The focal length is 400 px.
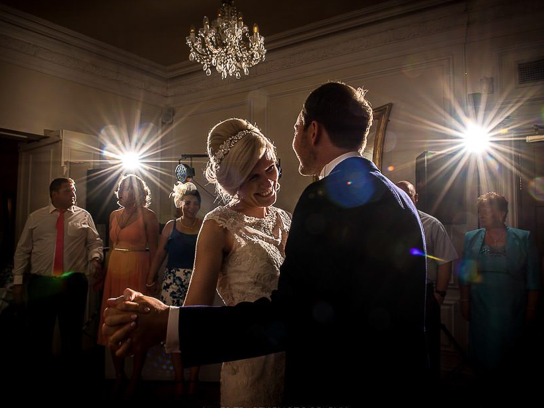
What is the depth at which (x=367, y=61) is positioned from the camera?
454 cm

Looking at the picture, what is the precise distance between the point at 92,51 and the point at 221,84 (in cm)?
172

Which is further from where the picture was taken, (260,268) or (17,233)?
(17,233)

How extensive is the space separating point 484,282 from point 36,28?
5415mm

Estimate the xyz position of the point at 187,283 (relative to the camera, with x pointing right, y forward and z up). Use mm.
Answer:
(-744, 3489, -698)

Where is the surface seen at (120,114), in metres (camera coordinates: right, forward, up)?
(-2.15, 5.66, 1.27)

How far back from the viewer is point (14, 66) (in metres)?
4.57

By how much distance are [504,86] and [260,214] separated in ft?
10.9

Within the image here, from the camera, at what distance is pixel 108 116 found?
5503 millimetres

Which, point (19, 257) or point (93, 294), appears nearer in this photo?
point (19, 257)

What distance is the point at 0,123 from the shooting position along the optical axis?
4.43m

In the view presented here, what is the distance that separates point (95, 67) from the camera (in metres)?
5.33

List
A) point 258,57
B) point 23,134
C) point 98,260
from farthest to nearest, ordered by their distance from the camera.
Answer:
point 23,134 → point 98,260 → point 258,57

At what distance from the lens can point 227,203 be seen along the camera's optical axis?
66.9 inches

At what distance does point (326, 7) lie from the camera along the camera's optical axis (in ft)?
14.3

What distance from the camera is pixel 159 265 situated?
377cm

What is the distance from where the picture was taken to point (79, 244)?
3.93m

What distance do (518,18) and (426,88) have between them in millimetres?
971

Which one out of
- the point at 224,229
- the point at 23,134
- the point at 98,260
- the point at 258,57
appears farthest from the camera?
the point at 23,134

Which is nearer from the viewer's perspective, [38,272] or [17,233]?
[38,272]

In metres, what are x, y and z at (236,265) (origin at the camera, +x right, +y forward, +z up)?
(-0.13, 1.42, -0.22)

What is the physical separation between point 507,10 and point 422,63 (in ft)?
2.79

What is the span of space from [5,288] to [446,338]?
450 centimetres
